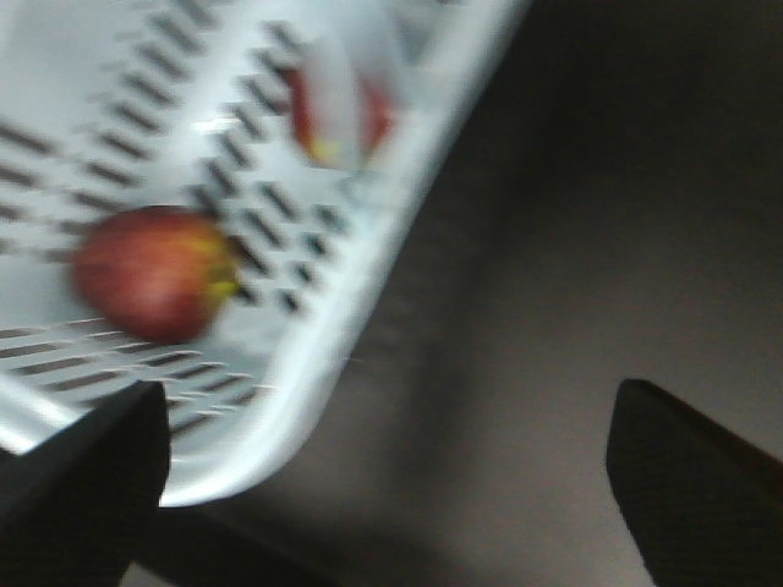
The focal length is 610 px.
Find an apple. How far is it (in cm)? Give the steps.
Location: (155, 265)
Endpoints: (101, 222), (215, 316)
Apparent size = √((215 - 101)² + (316 - 222)²) = 148 px
True size ≈ 7.3 cm
Distance = focal length × true size / apparent size = 610 × 7.3 / 148 = 30.1 cm
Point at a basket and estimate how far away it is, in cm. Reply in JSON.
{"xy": [137, 103], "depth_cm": 29.9}
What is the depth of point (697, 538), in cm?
9.4
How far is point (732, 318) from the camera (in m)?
0.33
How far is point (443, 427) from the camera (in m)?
0.34
